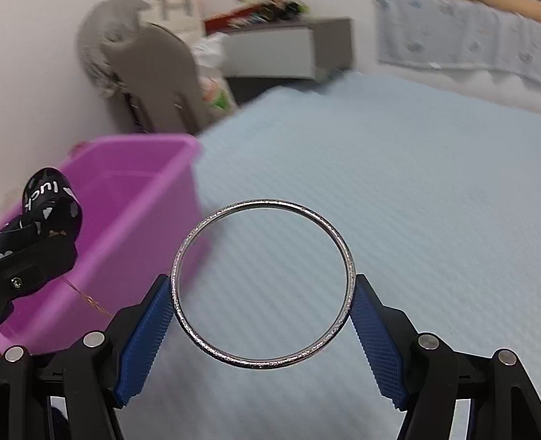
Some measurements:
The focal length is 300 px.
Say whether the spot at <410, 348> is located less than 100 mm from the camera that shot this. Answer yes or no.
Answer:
yes
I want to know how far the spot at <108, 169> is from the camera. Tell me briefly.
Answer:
About 467 mm from the camera.
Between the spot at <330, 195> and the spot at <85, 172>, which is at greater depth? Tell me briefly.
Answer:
My answer is the spot at <330, 195>.
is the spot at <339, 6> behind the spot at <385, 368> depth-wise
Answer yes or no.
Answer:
yes
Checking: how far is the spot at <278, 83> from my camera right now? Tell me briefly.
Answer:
About 1069 mm.
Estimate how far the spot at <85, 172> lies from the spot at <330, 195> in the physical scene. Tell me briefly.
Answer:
~444 mm
